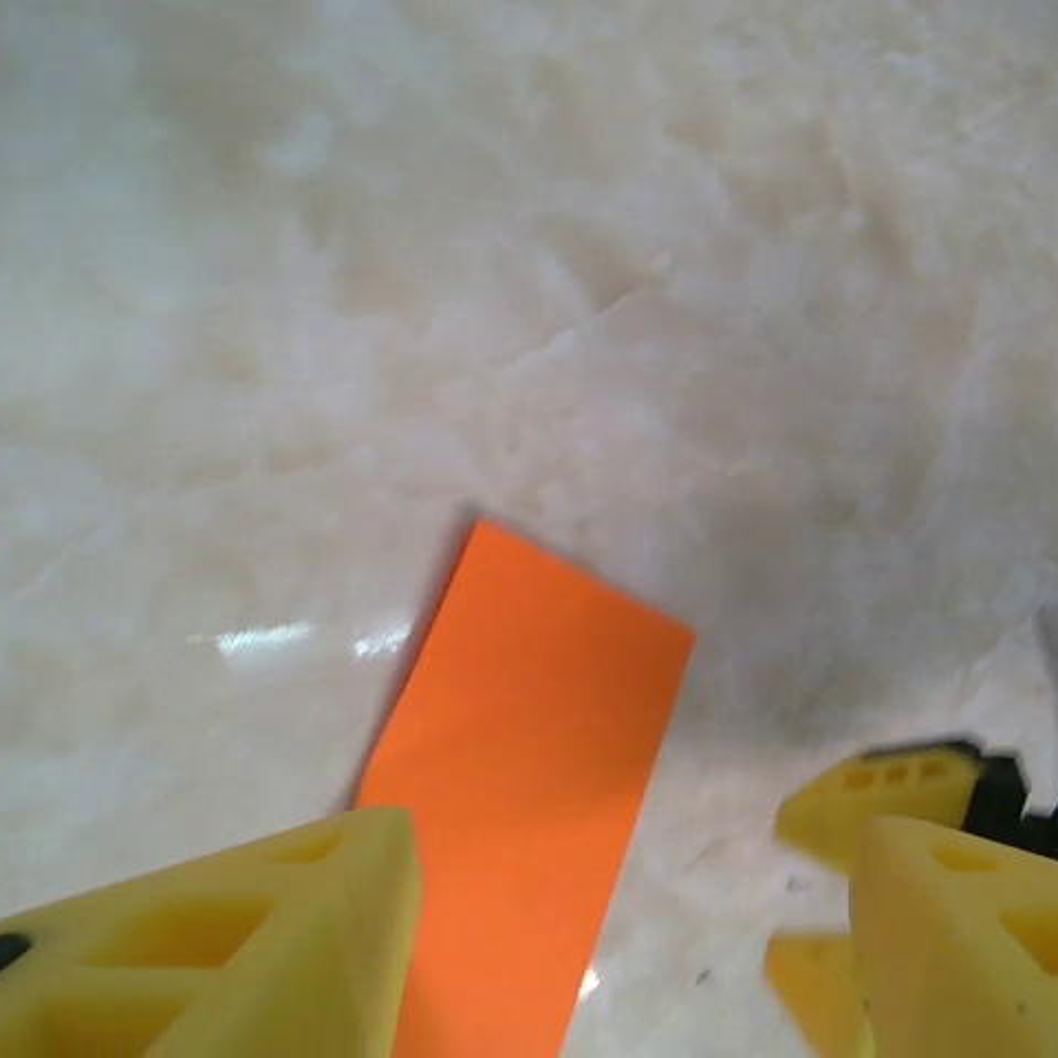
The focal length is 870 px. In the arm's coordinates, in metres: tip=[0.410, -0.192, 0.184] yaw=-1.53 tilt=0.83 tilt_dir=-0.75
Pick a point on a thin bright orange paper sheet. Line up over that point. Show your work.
Thin bright orange paper sheet: pixel (519, 743)
Spot straight below the gripper: (236, 710)
Error right in the image ≈ 0.083 m
Error up in the image ≈ -0.014 m
Image right, in the arm's axes = (cos(yaw), sin(yaw)) = (cos(-1.53), sin(-1.53)) = (0.041, -0.999)
Image up, in the arm's axes = (-sin(yaw), cos(yaw)) = (0.999, 0.041)
Move = error right × image right + error up × image up = 0.083 × (0.041, -0.999) + (-0.014) × (0.999, 0.041) = (-0.011, -0.083) m
Goal = tip + move = (0.410, -0.192) + (-0.011, -0.083) = (0.399, -0.275) m
Distance to move = √((-0.011)² + (-0.083)²) = 0.084 m
Lined up already (within 0.02 m)? 0.084 ≥ 0.02, so no
